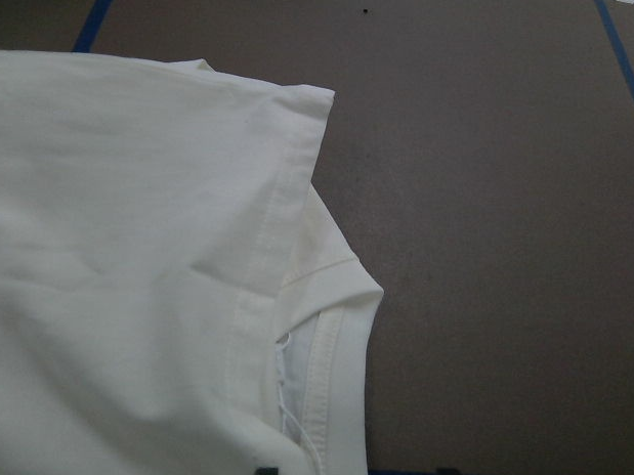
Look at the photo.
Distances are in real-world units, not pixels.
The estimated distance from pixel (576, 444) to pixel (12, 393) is 0.247 meters.
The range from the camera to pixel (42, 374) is 0.195 meters.
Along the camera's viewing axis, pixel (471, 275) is 0.259 meters out.
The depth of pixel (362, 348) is 0.230 meters.
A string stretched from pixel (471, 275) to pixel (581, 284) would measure 0.065 meters.
